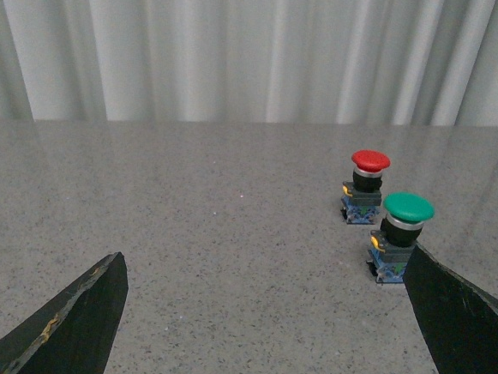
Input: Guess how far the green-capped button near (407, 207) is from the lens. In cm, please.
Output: About 27.6 centimeters.
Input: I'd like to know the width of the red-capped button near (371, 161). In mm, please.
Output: About 36 millimeters.
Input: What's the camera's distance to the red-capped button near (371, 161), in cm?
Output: About 34.9 centimeters.
